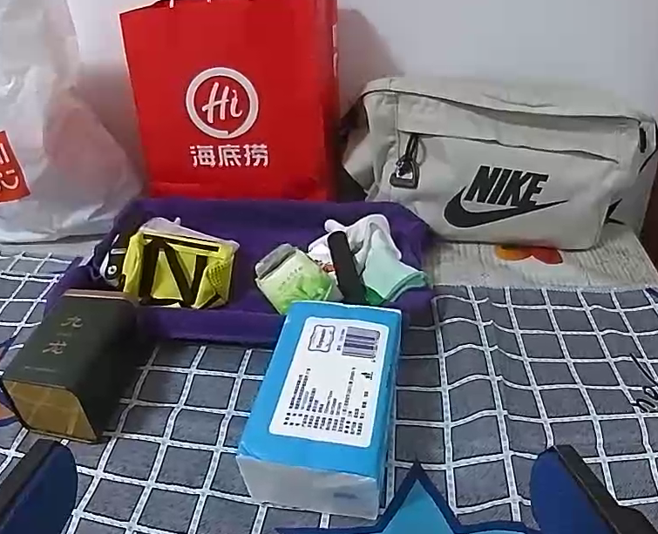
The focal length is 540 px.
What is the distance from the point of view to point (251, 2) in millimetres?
516

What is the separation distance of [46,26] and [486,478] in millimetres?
603

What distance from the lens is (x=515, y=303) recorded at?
521 mm

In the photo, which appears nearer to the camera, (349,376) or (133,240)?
(349,376)

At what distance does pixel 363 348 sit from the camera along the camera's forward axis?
0.383m

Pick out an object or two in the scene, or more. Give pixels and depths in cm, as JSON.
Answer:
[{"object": "dark green tin", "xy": [72, 367], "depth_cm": 36.2}, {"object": "green packet", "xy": [290, 284], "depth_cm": 49.4}, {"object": "blue tissue pack", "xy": [325, 402], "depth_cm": 34.4}, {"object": "purple towel tray", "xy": [199, 323], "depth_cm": 45.9}, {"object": "yellow pouch", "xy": [177, 271], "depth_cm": 50.7}]

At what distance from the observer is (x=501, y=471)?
0.343 meters

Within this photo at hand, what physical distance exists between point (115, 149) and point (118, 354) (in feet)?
1.065

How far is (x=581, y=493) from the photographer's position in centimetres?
8.8

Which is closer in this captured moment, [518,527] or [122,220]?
[518,527]

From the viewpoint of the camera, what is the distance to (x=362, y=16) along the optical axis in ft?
2.056

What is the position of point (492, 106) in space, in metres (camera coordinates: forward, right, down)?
(0.559, 0.182, -0.178)

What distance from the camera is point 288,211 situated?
2.044ft

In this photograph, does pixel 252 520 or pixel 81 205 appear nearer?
pixel 252 520

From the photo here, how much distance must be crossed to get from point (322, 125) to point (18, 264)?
407 mm

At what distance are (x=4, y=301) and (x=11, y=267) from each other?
0.067m

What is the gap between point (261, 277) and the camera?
52.1cm

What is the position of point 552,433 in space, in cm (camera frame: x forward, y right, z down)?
(37.2, 17.3, 12.5)
